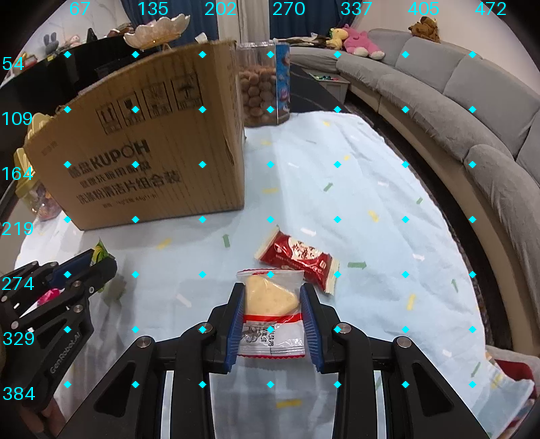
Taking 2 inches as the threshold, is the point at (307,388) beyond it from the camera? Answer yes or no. Yes
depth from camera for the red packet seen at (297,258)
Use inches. 5.7 inches
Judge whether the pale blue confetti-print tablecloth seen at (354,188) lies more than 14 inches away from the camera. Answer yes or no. No
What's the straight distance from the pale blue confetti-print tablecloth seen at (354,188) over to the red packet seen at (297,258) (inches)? 4.5 inches
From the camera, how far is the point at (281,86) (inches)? 10.1 inches
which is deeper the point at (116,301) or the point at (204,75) The point at (116,301)
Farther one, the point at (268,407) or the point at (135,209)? The point at (135,209)
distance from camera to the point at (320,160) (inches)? 9.5 inches
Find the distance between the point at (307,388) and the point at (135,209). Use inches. 8.4 inches
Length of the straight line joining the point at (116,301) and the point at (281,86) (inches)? 13.5 inches
